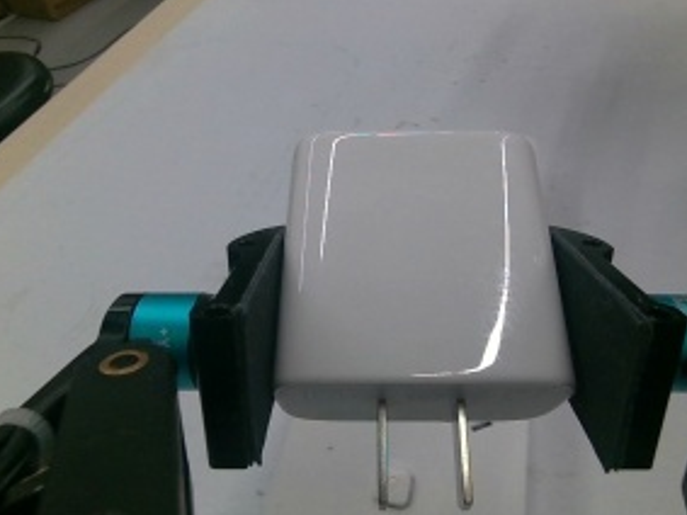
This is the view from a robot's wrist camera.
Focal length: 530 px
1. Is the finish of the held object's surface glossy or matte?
Glossy
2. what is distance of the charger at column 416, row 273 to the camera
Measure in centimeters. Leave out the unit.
9.1
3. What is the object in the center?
It is a white charger with two metal prongs.
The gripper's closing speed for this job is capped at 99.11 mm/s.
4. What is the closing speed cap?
99.11 mm/s
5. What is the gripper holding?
A white charger.
